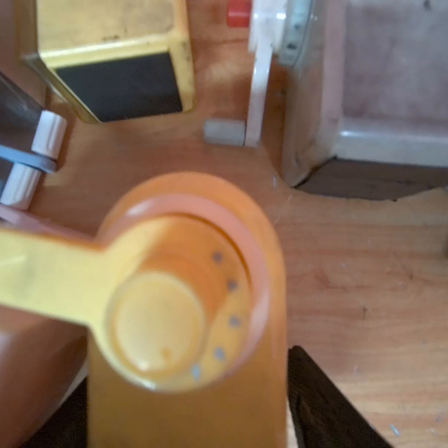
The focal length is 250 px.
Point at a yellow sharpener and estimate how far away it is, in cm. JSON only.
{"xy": [108, 50], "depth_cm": 8.4}
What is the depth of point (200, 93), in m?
0.13
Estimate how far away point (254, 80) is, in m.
0.10
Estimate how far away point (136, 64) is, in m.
0.09
